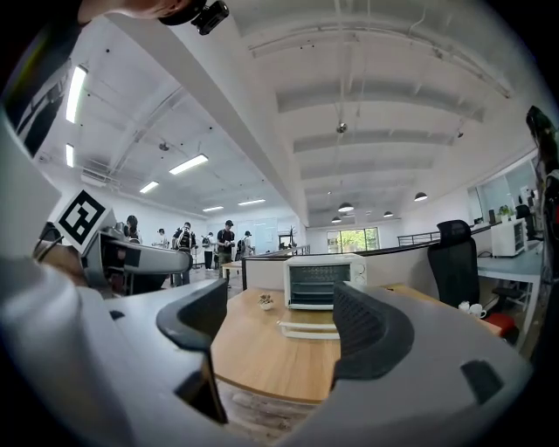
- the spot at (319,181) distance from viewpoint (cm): 452.0
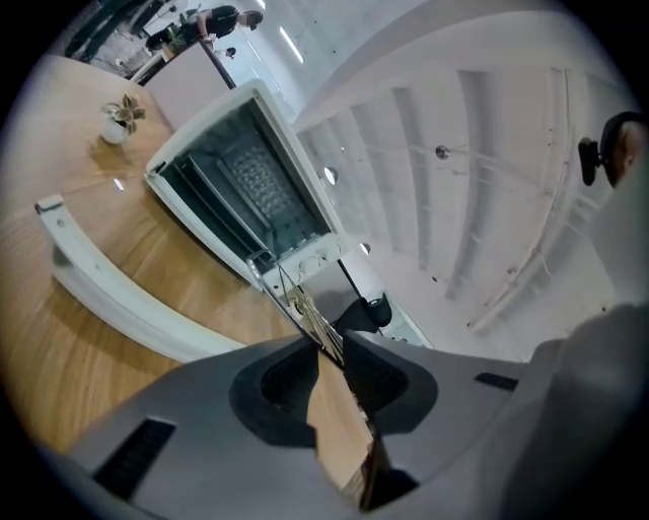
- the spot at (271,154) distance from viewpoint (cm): 40.7
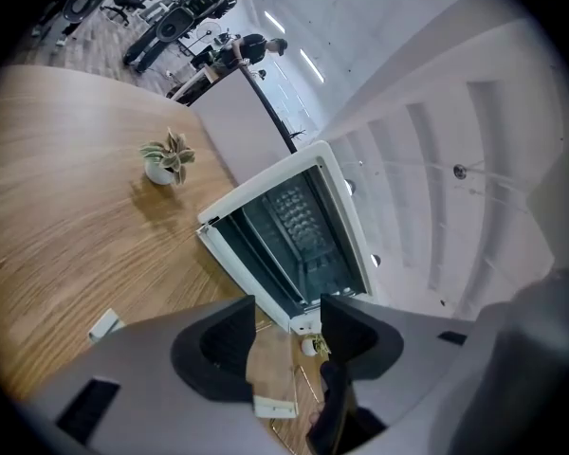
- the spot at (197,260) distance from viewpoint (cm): 22.0
